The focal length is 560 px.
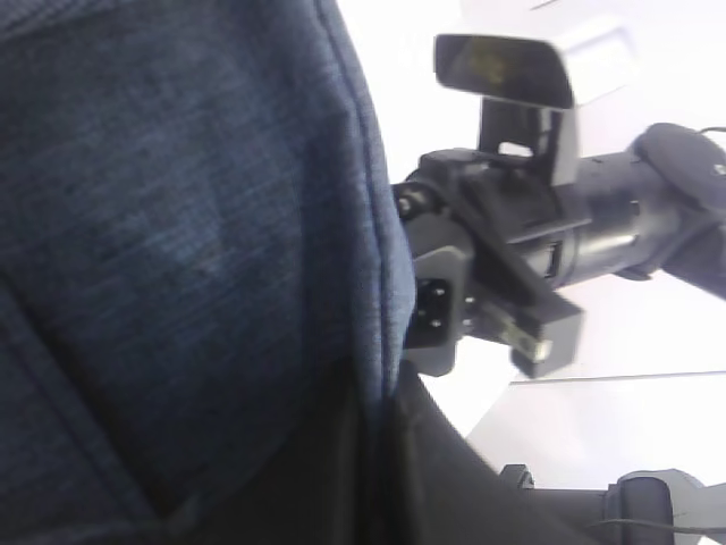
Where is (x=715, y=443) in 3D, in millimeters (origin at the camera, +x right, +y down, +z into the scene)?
(607, 326, 969)

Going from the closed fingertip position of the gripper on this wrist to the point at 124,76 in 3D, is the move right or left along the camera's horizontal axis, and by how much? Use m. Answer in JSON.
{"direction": "left", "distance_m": 0.045}

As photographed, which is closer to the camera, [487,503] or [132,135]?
[487,503]

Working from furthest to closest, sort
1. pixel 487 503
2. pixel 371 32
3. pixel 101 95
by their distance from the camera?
pixel 371 32 → pixel 101 95 → pixel 487 503

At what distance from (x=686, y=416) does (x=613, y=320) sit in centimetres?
20.3

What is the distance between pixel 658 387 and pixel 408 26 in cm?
76.8

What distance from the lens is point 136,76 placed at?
101 millimetres

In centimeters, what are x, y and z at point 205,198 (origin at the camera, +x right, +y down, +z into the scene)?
(-2.9, -1.0, 10.4)

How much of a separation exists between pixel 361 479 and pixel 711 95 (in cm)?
82.3

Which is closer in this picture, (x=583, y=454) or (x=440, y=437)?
(x=440, y=437)

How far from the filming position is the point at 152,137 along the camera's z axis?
10.1cm

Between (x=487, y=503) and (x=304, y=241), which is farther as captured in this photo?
(x=304, y=241)

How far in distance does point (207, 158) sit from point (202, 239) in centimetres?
1.5

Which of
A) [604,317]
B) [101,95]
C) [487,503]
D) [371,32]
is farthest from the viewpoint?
[604,317]

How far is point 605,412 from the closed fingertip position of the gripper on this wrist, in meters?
1.068

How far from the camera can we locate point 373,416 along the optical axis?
100 millimetres

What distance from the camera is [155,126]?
102mm

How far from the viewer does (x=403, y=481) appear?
0.077 m

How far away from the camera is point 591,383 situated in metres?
1.046

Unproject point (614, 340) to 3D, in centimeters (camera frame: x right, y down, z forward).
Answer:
(45.0, 15.4, 100.5)

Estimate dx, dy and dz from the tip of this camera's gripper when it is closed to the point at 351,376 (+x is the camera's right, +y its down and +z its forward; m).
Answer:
(-0.004, -0.009, -0.015)

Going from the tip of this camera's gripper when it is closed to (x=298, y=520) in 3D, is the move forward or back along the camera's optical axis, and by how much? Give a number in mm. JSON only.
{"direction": "back", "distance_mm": 55}

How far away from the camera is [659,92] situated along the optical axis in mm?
761

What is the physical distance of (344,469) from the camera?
78 mm

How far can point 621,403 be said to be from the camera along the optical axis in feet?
3.386

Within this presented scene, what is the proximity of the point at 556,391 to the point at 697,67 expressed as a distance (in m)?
0.621
